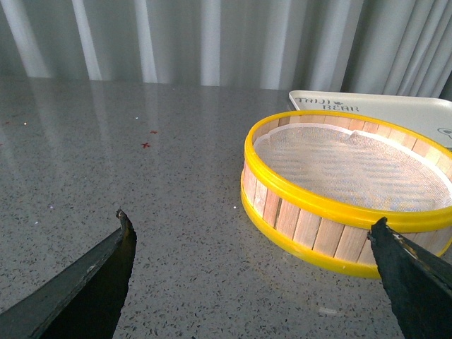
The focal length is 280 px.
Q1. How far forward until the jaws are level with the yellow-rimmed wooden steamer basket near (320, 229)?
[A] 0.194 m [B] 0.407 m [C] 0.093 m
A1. C

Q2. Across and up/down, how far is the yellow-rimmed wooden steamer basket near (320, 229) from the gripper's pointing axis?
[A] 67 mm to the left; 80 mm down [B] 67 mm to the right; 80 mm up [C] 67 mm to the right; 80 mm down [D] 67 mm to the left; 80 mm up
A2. C

